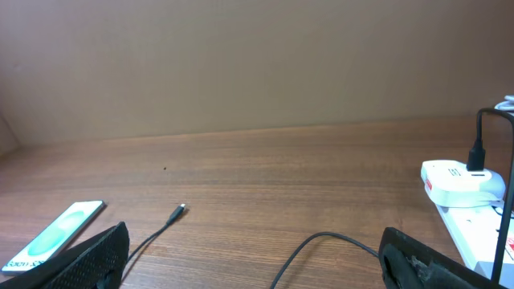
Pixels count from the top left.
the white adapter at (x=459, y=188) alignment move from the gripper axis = 227 millimeters to the right, then 93 millimeters down
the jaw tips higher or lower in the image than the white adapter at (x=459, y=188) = lower
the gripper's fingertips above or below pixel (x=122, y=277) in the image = above
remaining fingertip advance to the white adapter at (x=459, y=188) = 170 millimeters
